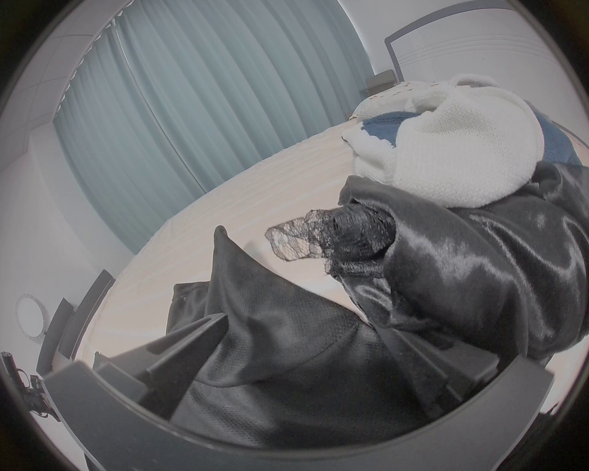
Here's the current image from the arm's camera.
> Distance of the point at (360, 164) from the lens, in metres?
The camera is 0.154 m from the point at (360, 164).
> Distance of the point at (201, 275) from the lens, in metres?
The camera is 0.203 m from the point at (201, 275).
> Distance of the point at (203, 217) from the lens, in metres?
The camera is 0.459 m from the point at (203, 217).
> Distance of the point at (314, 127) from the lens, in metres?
The camera is 1.102 m from the point at (314, 127).
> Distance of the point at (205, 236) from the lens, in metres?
The camera is 0.317 m from the point at (205, 236).
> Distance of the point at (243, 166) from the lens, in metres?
The camera is 1.227 m from the point at (243, 166).
